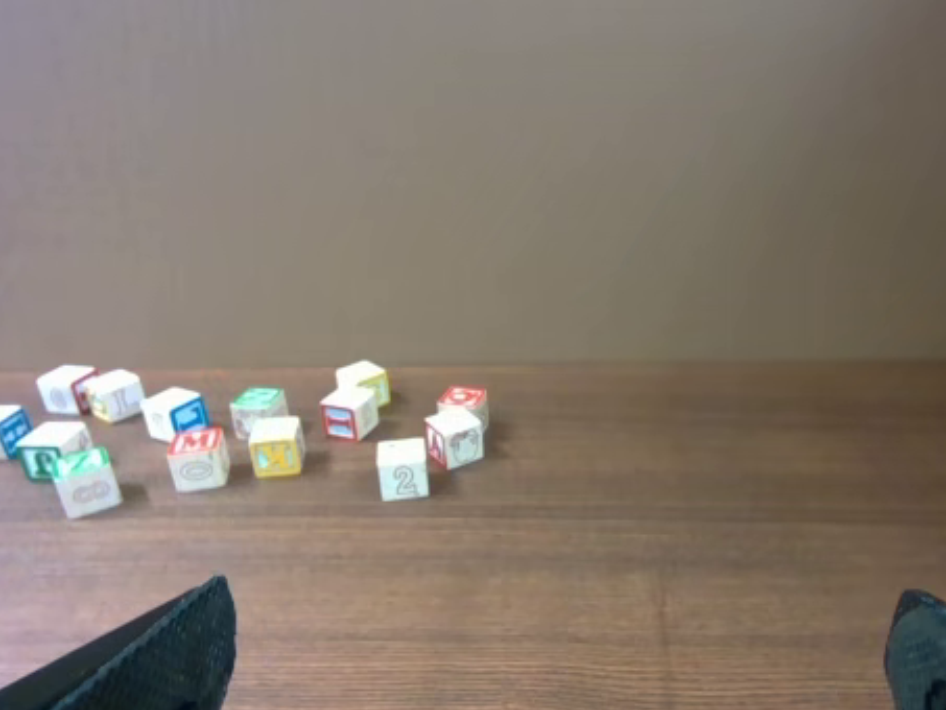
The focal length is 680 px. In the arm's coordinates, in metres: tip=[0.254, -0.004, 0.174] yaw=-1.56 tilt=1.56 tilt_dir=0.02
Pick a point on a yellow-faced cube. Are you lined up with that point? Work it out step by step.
Yellow-faced cube: at (278, 431)
Where the gripper would land if lowered vertically: below the picture
Gap right in the picture ~ -0.195 m
Gap up in the picture ~ 0.328 m
Picture right, in the arm's axes = (cos(yaw), sin(yaw)) = (cos(-1.56), sin(-1.56)) = (0.011, -1.000)
Picture up, in the arm's axes = (-sin(yaw), cos(yaw)) = (1.000, 0.011)
Move = gap right * picture right + gap up * picture up = -0.195 * (0.011, -1.000) + 0.328 * (1.000, 0.011) = (0.326, 0.199) m
New position = tip + move = (0.254, -0.004) + (0.326, 0.199) = (0.580, 0.195) m
Distance to move = sqrt(0.326**2 + 0.199**2) = 0.382 m
Lined up (within 0.02 m)? 0.382 >= 0.02, so no
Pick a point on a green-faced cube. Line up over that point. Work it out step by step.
Green-faced cube: at (82, 470)
Where the gripper would land if lowered vertically: below the picture
Gap right in the picture ~ -0.299 m
Gap up in the picture ~ 0.277 m
Picture right, in the arm's axes = (cos(yaw), sin(yaw)) = (cos(-1.56), sin(-1.56)) = (0.011, -1.000)
Picture up, in the arm's axes = (-sin(yaw), cos(yaw)) = (1.000, 0.011)
Move = gap right * picture right + gap up * picture up = -0.299 * (0.011, -1.000) + 0.277 * (1.000, 0.011) = (0.274, 0.302) m
New position = tip + move = (0.254, -0.004) + (0.274, 0.302) = (0.528, 0.298) m
Distance to move = sqrt(0.274**2 + 0.302**2) = 0.408 m
Lined up before the move (within 0.02 m)? 0.408 >= 0.02, so no
